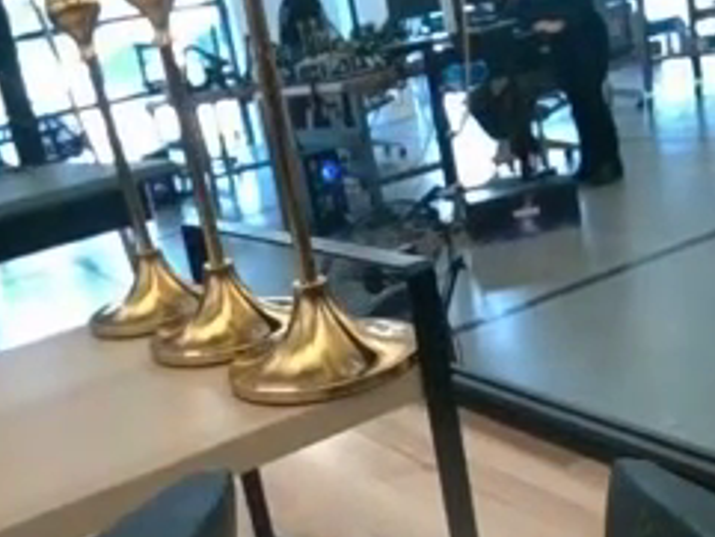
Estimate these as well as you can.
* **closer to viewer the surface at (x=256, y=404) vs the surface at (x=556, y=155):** the surface at (x=256, y=404)
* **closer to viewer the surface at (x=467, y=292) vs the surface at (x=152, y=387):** the surface at (x=152, y=387)
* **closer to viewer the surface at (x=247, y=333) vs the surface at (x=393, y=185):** the surface at (x=247, y=333)
